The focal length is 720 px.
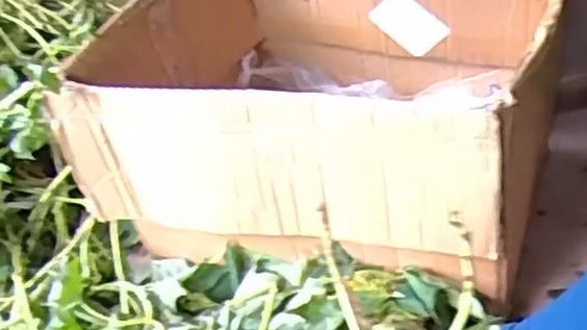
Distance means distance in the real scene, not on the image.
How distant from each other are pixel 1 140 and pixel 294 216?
44.5 cm

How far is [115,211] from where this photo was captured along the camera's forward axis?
967 mm

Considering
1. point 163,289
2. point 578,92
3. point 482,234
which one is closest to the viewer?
point 482,234

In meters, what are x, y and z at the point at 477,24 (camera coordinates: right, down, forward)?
(0.285, -0.218, 1.093)

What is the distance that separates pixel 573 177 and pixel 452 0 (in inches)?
14.63

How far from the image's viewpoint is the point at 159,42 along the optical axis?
1041 mm

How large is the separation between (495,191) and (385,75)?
1.675 feet

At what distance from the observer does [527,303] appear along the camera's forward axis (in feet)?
3.168

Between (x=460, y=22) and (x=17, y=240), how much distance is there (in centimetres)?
73.2

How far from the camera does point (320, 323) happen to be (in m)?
0.806

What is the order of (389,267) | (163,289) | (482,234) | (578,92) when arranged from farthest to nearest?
1. (578,92)
2. (163,289)
3. (389,267)
4. (482,234)

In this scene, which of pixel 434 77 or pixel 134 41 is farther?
pixel 434 77

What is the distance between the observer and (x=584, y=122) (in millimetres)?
1259

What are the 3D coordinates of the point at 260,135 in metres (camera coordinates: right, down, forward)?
(-0.036, -0.033, 0.819)

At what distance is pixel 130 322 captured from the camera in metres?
0.926

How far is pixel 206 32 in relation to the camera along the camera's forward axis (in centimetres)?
120.3

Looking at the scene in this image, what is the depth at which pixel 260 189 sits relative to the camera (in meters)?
0.847

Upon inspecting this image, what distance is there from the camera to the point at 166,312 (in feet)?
3.225

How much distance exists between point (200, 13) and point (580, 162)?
68.5 cm

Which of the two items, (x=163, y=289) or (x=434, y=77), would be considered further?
(x=434, y=77)

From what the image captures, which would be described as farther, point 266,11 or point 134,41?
point 266,11

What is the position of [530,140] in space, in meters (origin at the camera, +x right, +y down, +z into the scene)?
(0.260, -0.028, 0.768)

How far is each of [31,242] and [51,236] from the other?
0.214ft
